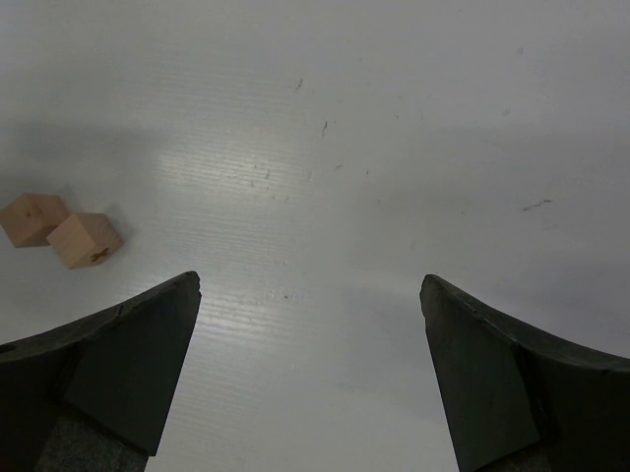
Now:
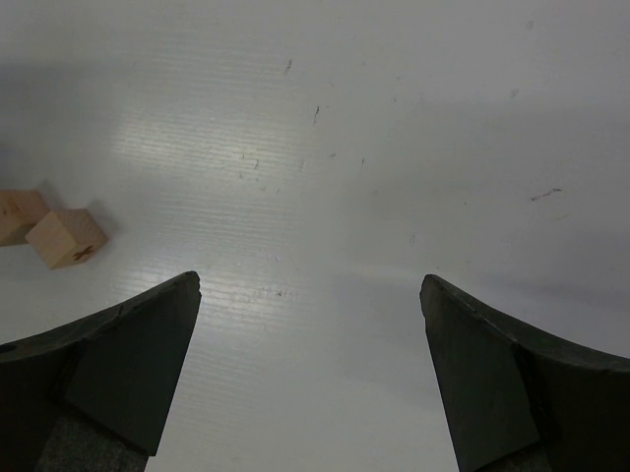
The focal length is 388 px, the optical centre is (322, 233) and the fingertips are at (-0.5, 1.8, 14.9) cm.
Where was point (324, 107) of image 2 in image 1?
[332, 122]
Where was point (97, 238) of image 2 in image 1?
[113, 241]
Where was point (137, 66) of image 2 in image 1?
[158, 82]
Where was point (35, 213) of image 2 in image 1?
[57, 216]
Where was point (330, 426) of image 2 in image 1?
[332, 428]
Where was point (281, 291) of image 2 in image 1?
[287, 294]
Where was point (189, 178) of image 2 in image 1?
[203, 186]
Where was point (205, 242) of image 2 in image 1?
[216, 246]
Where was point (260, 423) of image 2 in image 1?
[264, 424]
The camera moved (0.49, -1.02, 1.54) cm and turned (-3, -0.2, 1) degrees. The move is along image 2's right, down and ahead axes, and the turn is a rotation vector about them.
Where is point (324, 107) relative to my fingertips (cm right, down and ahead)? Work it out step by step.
Match in image 1: (332, 122)
Lens distortion: small
Without the rotation = (332, 122) rotated by (3, 0.2, -1) degrees = (331, 99)
Shift in y = 99 − 107 = -8 px, too small to triangulate
Depth ≈ 24.8 cm
Right of the camera = (x − centre x) × depth / focal length = (324 − 322) × 24.8 / 388 = 0.1 cm
Down from the camera = (y − centre y) × depth / focal length = (107 − 233) × 24.8 / 388 = -8.1 cm
From the fingertips = (right, down, depth) − fingertips = (0.1, -8.1, 24.8) − (-0.5, 1.8, 14.9) = (0.6, -9.9, 9.9) cm
If I closed now, would that point be between the fingertips? no
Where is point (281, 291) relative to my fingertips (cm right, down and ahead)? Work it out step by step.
Match in image 1: (287, 294)
Lens distortion: small
Without the rotation = (287, 294) rotated by (3, 0.2, -1) degrees = (289, 274)
Shift in y = 274 − 291 = -17 px
Pixels from centre = 274 − 233 = 41 px
Depth = (focal length × move down − pixels from centre × move ahead) / shift = (388 × (-1.02) − 41 × 1.54) / (-17) = (-395.76 − 63.14) / (-17) = -458.9 / (-17) = 27.0 cm
Right of the camera = (x − centre x) × depth / focal length = (281 − 322) × 27.0 / 388 = -2.9 cm
Down from the camera = (y − centre y) × depth / focal length = (291 − 233) × 27.0 / 388 = 4.0 cm
From the fingertips = (right, down, depth) − fingertips = (-2.9, 4.0, 27.0) − (-0.5, 1.8, 14.9) = (-2.4, 2.2, 12.1) cm
If I closed now, would that point be between the fingertips? no
